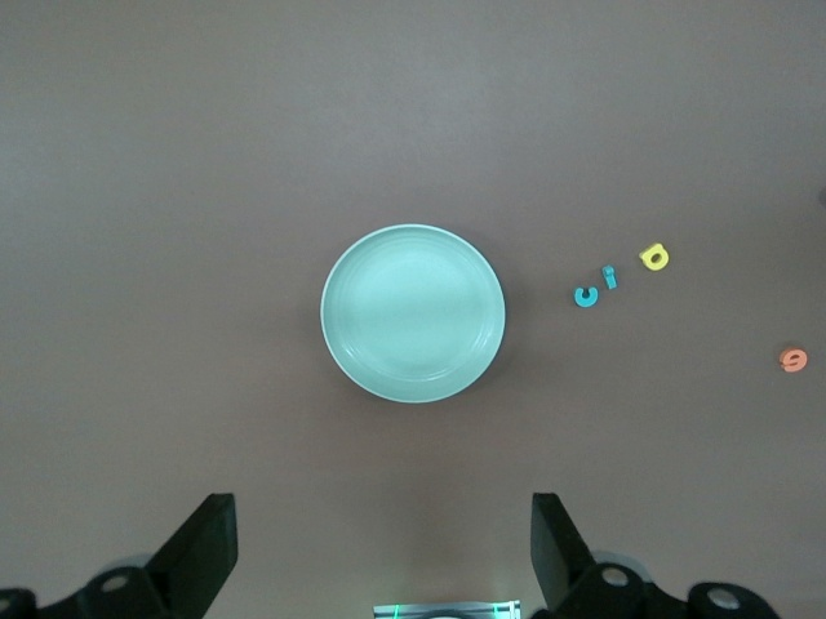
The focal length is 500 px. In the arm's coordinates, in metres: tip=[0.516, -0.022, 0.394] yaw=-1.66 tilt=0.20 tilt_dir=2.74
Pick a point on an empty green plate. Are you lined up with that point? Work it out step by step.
Empty green plate: pixel (413, 314)
Spot straight below the gripper: (428, 272)
Error right in the image ≈ -0.018 m
Error up in the image ≈ -0.047 m
Image right, in the arm's axes = (cos(yaw), sin(yaw)) = (cos(-1.66), sin(-1.66)) = (-0.089, -0.996)
Image up, in the arm's axes = (-sin(yaw), cos(yaw)) = (0.996, -0.089)
Move = error right × image right + error up × image up = -0.018 × (-0.089, -0.996) + (-0.047) × (0.996, -0.089) = (-0.045, 0.022) m
Goal = tip + move = (0.516, -0.022) + (-0.045, 0.022) = (0.471, 0.000) m
Distance to move = √((-0.045)² + 0.022²) = 0.050 m
Lined up (within 0.02 m)? 0.050 ≥ 0.02, so no
